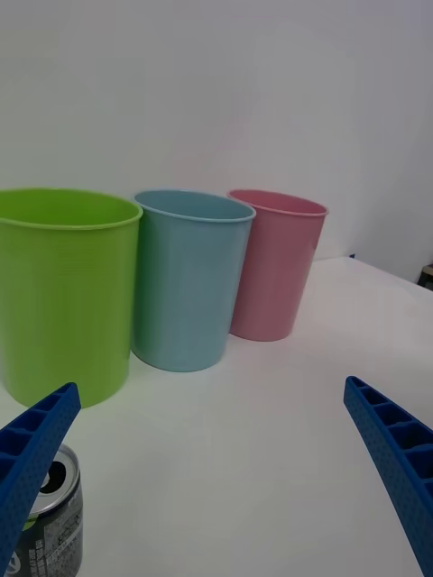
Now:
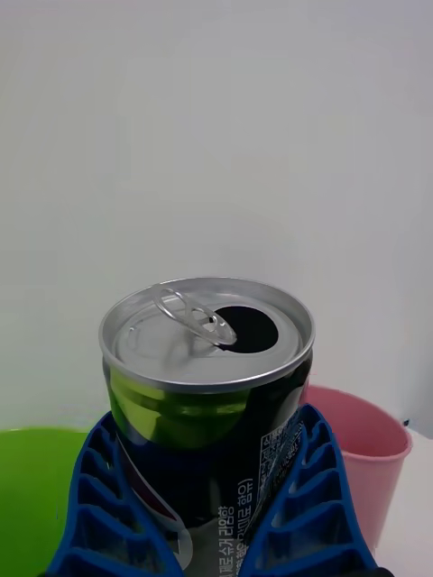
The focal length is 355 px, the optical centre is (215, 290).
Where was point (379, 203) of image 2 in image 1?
[332, 35]
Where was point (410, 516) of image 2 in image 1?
[339, 299]
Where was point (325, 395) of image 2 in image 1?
[274, 197]
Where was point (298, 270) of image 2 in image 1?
[256, 97]
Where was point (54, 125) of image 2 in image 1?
out of view
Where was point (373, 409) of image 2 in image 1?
[309, 202]
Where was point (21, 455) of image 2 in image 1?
[54, 203]
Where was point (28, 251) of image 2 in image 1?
[30, 57]
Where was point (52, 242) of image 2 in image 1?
[48, 49]
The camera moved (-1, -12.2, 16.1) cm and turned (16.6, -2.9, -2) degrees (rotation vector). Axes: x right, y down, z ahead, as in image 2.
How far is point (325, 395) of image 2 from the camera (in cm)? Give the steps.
Same point in image 1: (274, 197)
Lens distortion: small
Corrected for the turn = (274, 197) rotated by (-16.6, 2.9, 2) degrees = (292, 304)
Parallax in y = 304 − 395 = -91 px
Pixels from centre = 304 − 290 = 14 px
Depth = (focal length × move down − pixels from centre × move ahead) / parallax = (355 × (-12.2) − 14 × 16.1) / (-91) = (-4331 − 225.4) / (-91) = -4556.4 / (-91) = 50.1 cm
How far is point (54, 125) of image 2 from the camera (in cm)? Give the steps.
Same point in image 1: out of view, so can't triangulate
Estimated depth ≈ 35.5 cm
